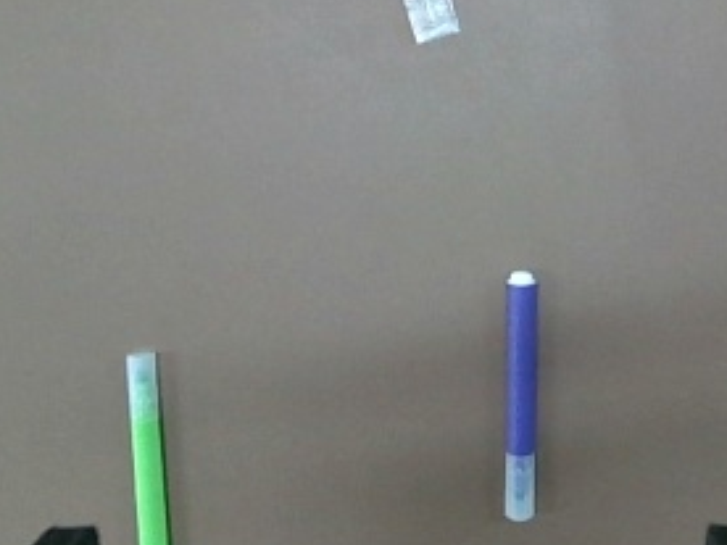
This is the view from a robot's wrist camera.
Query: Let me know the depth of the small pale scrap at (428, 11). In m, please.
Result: Its depth is about 0.531 meters.
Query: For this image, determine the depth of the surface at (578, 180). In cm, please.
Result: Its depth is about 53.1 centimeters.
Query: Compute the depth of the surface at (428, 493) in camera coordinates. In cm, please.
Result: Maybe 56.9 centimeters.
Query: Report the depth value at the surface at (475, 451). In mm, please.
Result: About 561 millimeters from the camera.
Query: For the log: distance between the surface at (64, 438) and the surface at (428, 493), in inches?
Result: I get 8.0 inches.
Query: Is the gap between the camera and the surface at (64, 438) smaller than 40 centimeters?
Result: No
